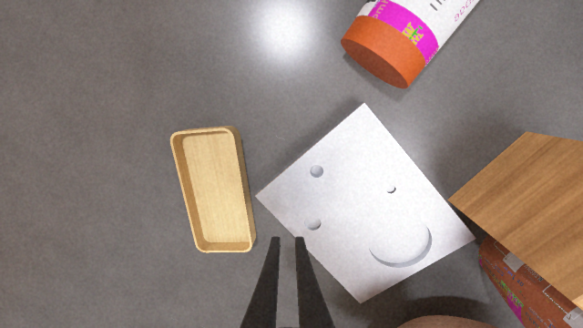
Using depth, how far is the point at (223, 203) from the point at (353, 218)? 4.9 in
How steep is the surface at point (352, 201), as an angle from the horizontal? 0°
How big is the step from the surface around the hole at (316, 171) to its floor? 0.3 in
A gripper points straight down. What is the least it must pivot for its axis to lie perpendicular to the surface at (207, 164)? 0°
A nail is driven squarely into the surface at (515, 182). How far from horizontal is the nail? 0°
